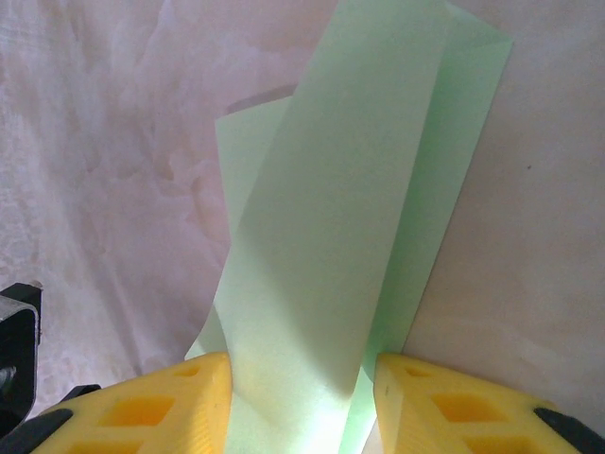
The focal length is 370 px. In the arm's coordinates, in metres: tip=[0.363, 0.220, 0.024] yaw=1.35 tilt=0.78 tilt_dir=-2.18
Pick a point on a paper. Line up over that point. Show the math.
Paper: at (274, 295)
Going straight down, the gripper lands at: (335, 353)
Offset right in the image ≈ -0.022 m
Offset up in the image ≈ 0.012 m
Image right, in the arm's axes = (cos(yaw), sin(yaw)) = (cos(1.35), sin(1.35)) = (0.219, 0.976)
Image up, in the arm's axes = (-sin(yaw), cos(yaw)) = (-0.976, 0.219)
Move = offset right · image right + offset up · image up = -0.022 · (0.219, 0.976) + 0.012 · (-0.976, 0.219) = (-0.017, -0.019) m
Target = tip + move = (0.363, 0.220) + (-0.017, -0.019) = (0.346, 0.201) m
Distance to move = √((-0.017)² + (-0.019)²) = 0.025 m
Lined up before the move (within 0.02 m)? 0.025 ≥ 0.02, so no
